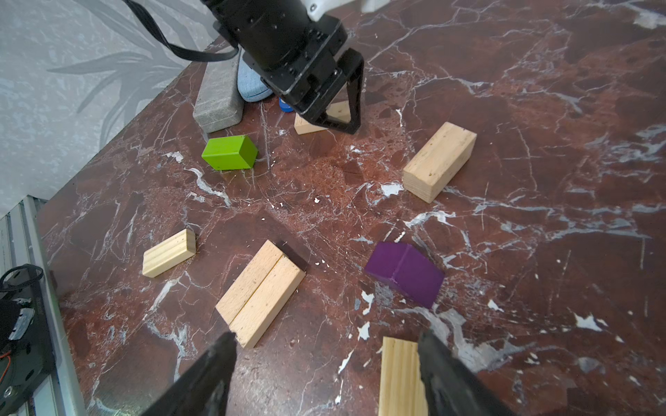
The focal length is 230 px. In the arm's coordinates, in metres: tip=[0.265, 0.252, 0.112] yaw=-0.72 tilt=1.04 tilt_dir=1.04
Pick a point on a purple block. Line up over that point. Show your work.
Purple block: pixel (405, 274)
Spot straight below the gripper: (364, 351)
Offset right in the picture ≈ 0.038 m
Offset up in the picture ≈ 0.044 m
Picture right, in the arm's axes = (cos(yaw), sin(yaw)) = (cos(-0.72), sin(-0.72)) = (0.752, -0.659)
Picture up, in the arm's axes = (-sin(yaw), cos(yaw)) = (0.659, 0.752)
Move = offset right * picture right + offset up * picture up = 0.038 * (0.752, -0.659) + 0.044 * (0.659, 0.752) = (0.058, 0.008) m
New position = tip + move = (0.265, 0.252) + (0.058, 0.008) = (0.323, 0.260) m
Distance to move = sqrt(0.058^2 + 0.008^2) = 0.059 m
Lined up before the move (within 0.02 m)? 0.059 >= 0.02, so no
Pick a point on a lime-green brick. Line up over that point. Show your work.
Lime-green brick: pixel (229, 153)
Spot straight below the gripper: (364, 351)
Offset right in the picture ≈ -0.143 m
Offset up in the picture ≈ 0.202 m
Picture right, in the arm's axes = (cos(yaw), sin(yaw)) = (cos(-0.72), sin(-0.72)) = (0.752, -0.659)
Picture up, in the arm's axes = (-sin(yaw), cos(yaw)) = (0.659, 0.752)
Move = offset right * picture right + offset up * picture up = -0.143 * (0.752, -0.659) + 0.202 * (0.659, 0.752) = (0.026, 0.246) m
New position = tip + move = (0.265, 0.252) + (0.026, 0.246) = (0.291, 0.498) m
Distance to move = sqrt(0.026^2 + 0.246^2) = 0.247 m
Lined up before the move (within 0.02 m)? 0.247 >= 0.02, so no
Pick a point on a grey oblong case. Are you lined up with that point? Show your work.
Grey oblong case: pixel (218, 97)
Spot straight below the gripper: (364, 351)
Offset right in the picture ≈ -0.183 m
Offset up in the picture ≈ 0.313 m
Picture right, in the arm's axes = (cos(yaw), sin(yaw)) = (cos(-0.72), sin(-0.72)) = (0.752, -0.659)
Picture up, in the arm's axes = (-sin(yaw), cos(yaw)) = (0.659, 0.752)
Move = offset right * picture right + offset up * picture up = -0.183 * (0.752, -0.659) + 0.313 * (0.659, 0.752) = (0.069, 0.356) m
New position = tip + move = (0.265, 0.252) + (0.069, 0.356) = (0.334, 0.608) m
Distance to move = sqrt(0.069^2 + 0.356^2) = 0.363 m
Lined up (within 0.02 m)? 0.363 >= 0.02, so no
